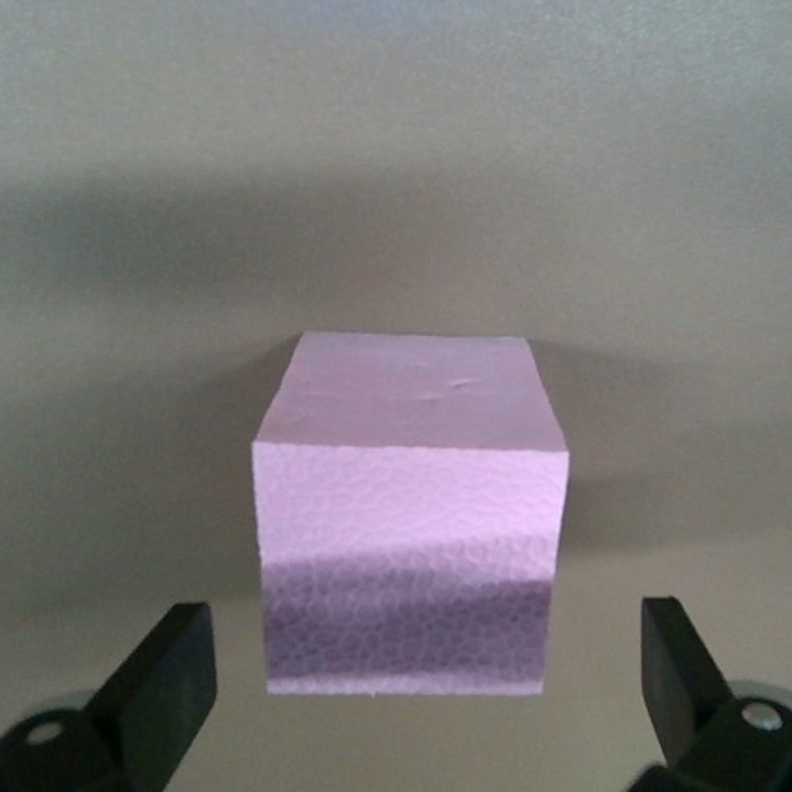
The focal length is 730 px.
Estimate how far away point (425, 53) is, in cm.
16.6
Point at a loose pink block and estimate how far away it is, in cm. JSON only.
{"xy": [411, 492], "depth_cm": 13.4}
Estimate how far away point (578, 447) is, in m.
0.201
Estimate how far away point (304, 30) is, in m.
0.164
